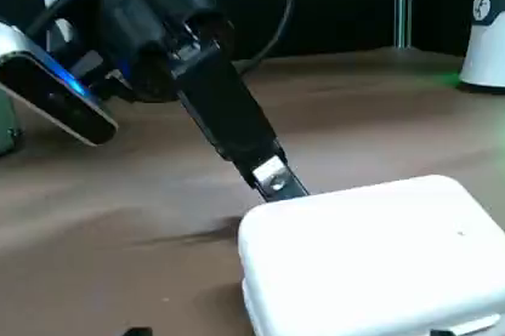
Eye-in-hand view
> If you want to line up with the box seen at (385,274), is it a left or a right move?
right
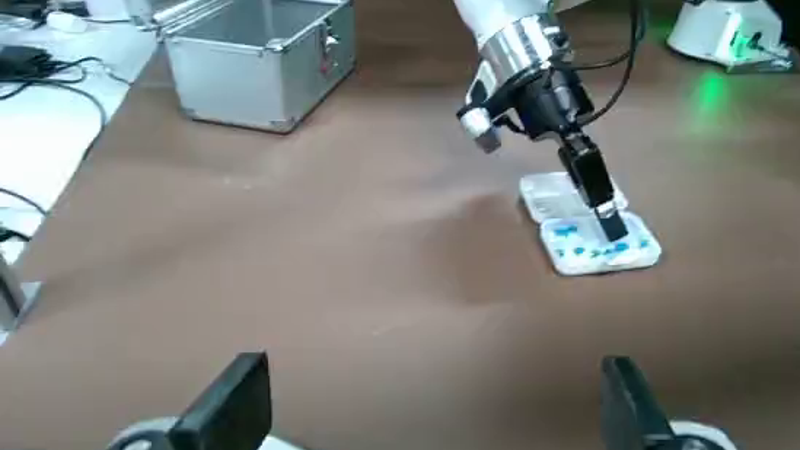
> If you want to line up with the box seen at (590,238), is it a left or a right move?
right
